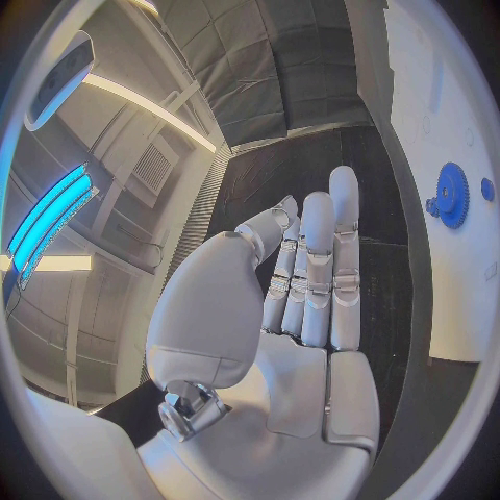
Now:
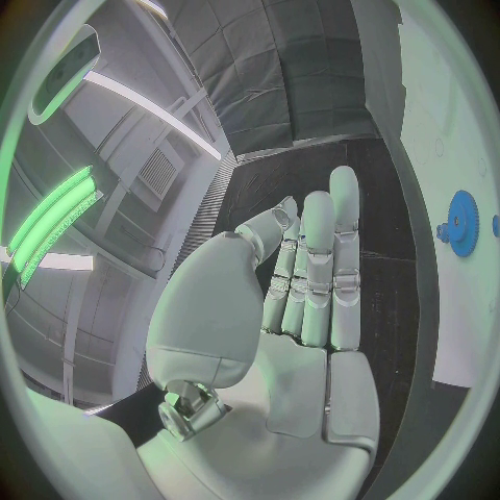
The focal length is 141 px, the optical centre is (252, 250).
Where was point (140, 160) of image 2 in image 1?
[134, 157]
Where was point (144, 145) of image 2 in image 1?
[138, 141]
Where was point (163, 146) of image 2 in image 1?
[156, 141]
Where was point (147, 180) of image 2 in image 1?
[142, 177]
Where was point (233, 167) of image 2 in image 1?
[228, 158]
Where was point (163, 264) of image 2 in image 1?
[160, 259]
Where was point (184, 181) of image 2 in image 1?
[179, 176]
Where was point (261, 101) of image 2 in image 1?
[255, 92]
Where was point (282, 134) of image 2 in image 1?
[276, 124]
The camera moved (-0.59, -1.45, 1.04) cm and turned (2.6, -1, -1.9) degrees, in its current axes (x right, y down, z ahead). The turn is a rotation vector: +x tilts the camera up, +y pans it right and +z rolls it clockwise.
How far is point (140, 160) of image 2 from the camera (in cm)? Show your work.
Match in image 1: (134, 157)
Lens distortion: too large to triangulate
Estimated depth ≈ 119.9 cm
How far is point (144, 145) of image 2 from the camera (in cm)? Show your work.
Match in image 1: (138, 141)
Lens distortion: too large to triangulate
Estimated depth ≈ 118.2 cm
